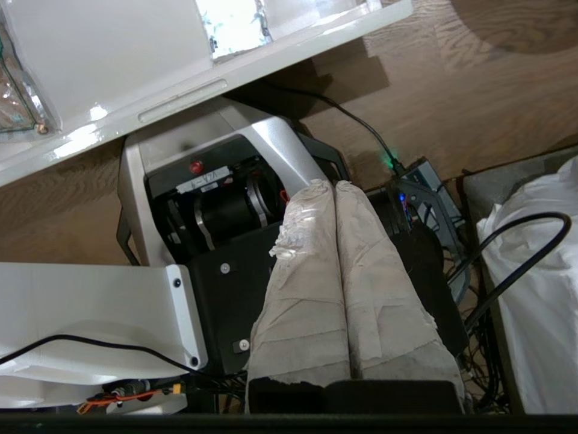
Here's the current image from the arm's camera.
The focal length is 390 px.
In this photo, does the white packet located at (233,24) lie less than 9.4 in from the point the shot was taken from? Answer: No.
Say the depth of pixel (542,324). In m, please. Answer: 0.664 m.
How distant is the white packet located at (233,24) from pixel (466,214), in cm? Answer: 79.4 cm.
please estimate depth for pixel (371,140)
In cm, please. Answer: 104.1 cm.
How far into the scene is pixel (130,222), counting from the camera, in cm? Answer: 93.1 cm.
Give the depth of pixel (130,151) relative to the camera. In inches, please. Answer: 34.0 in.
